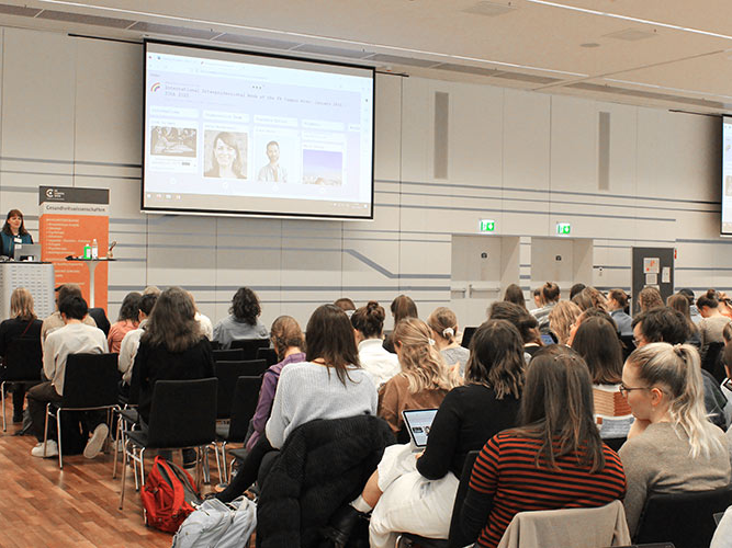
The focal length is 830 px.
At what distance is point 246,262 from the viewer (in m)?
12.5

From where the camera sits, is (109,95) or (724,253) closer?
(109,95)

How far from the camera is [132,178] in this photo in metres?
11.7

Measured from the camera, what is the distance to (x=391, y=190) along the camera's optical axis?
13674mm

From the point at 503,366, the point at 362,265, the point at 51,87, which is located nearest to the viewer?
the point at 503,366

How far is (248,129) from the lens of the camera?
11965mm

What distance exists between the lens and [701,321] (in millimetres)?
7218

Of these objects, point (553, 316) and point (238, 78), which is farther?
point (238, 78)

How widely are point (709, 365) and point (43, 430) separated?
5657 millimetres

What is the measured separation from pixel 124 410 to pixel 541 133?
1069 cm

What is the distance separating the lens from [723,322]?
7.06m

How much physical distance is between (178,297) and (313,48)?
729 centimetres

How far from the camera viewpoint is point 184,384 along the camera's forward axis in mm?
5243

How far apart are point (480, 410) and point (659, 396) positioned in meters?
0.66

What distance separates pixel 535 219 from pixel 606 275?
1.95 m

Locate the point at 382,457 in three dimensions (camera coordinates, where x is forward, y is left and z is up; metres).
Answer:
(3.62, -0.07, -0.81)

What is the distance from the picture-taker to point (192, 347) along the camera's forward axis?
220 inches

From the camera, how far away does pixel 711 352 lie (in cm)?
663

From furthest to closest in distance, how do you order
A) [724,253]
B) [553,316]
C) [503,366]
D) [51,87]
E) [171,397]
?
[724,253] → [51,87] → [553,316] → [171,397] → [503,366]

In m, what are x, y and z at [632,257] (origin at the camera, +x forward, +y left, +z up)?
(15.60, -5.07, 0.32)

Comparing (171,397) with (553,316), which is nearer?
(171,397)

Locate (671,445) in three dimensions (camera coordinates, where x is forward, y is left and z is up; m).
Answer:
(2.74, -1.02, -0.57)

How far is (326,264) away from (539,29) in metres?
4.95
